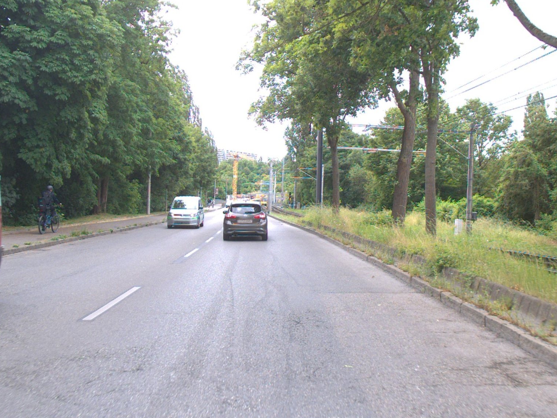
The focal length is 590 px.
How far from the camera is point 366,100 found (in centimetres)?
2475

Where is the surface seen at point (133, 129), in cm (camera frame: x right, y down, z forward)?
(-852, -447, 3499)

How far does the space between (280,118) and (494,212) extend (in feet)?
80.7

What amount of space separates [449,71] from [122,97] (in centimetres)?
2044

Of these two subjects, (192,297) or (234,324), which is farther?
(192,297)

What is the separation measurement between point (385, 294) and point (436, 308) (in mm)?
1394

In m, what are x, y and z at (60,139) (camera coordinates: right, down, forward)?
(-10.77, -3.26, 29.33)

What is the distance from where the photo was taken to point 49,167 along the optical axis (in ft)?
87.0

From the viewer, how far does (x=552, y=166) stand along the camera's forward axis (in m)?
41.1

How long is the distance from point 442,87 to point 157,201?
44.0 metres

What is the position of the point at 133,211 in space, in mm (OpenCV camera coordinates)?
(-11479, 150, 47045)

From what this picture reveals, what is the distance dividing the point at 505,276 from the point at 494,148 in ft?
197

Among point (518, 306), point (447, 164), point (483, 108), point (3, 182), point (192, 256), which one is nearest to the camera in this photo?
point (518, 306)

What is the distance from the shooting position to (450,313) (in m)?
8.34

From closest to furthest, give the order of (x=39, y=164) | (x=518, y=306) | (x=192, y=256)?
(x=518, y=306)
(x=192, y=256)
(x=39, y=164)

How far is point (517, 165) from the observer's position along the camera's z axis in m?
42.5

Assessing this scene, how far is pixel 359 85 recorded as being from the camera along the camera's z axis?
23.6m

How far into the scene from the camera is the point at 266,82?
101ft

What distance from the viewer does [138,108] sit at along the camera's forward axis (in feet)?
130

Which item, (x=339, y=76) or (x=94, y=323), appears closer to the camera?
(x=94, y=323)

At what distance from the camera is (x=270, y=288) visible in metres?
10.6

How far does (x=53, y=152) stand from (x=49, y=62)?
377cm

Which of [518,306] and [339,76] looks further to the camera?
[339,76]
